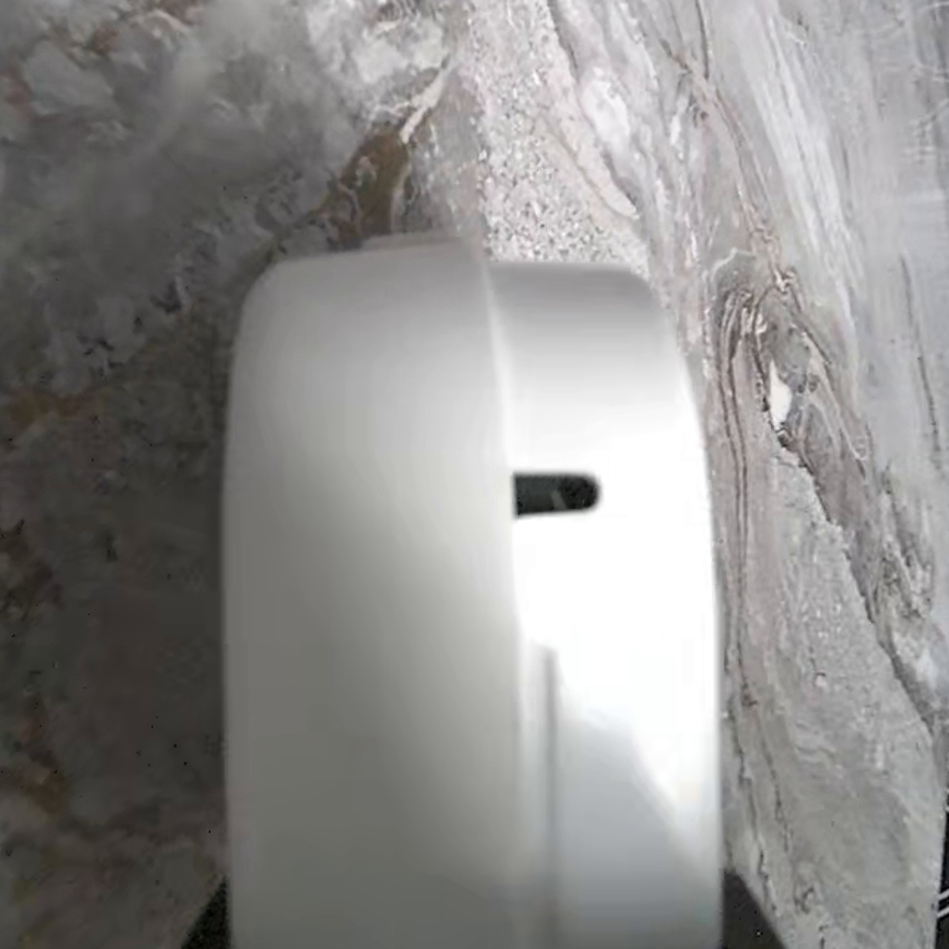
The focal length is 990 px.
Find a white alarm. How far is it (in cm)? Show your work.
Location: (467, 704)
Edges: (224, 758), (719, 752)
Apparent span = √((719 - 224)² + (758 - 752)²) = 495 px
Physical span ≈ 3.8 cm
Distance from the camera = focal length · physical span / apparent span = 990 · 3.8 / 495 = 7.6 cm
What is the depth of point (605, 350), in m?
0.09
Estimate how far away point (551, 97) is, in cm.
22.5
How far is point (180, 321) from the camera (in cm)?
14.3
